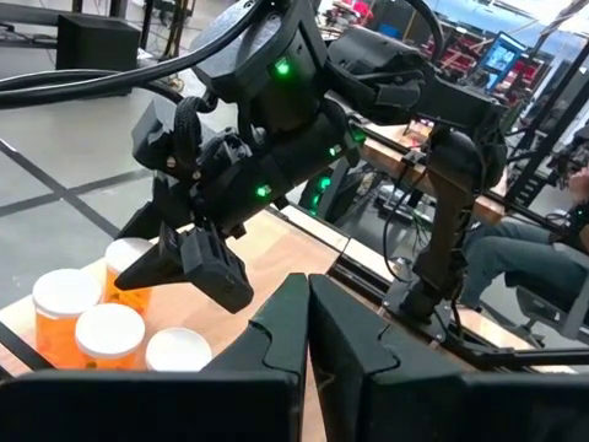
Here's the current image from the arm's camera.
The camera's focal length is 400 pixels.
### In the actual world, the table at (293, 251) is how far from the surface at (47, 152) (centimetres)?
243.7 cm.

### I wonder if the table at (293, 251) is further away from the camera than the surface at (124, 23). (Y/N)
N.

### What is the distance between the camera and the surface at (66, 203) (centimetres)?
206.2 cm.

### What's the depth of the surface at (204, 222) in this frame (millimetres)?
322 mm.

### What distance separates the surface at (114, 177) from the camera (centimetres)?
242.8 cm.

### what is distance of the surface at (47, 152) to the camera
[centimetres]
239.4 cm.

